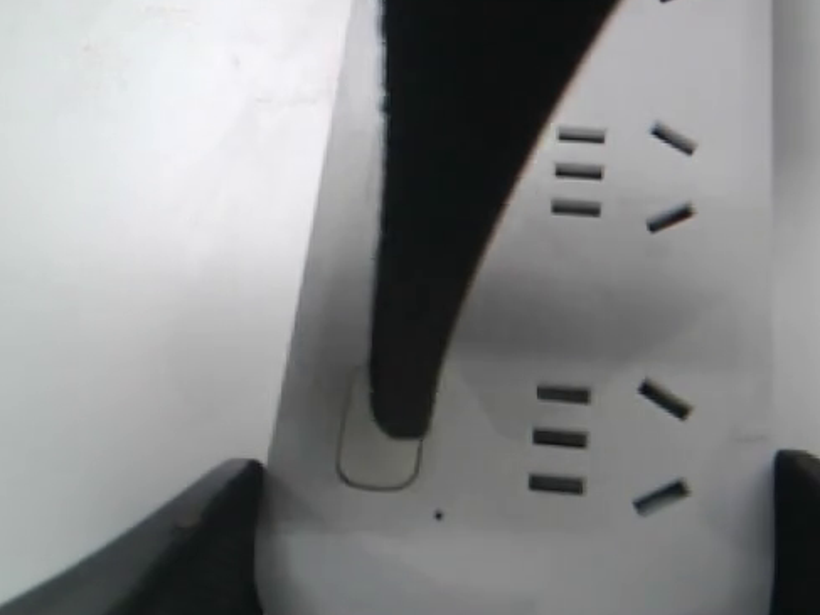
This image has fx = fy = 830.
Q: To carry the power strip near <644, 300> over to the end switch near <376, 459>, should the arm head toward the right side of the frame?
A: no
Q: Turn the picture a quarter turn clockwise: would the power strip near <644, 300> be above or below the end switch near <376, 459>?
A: below
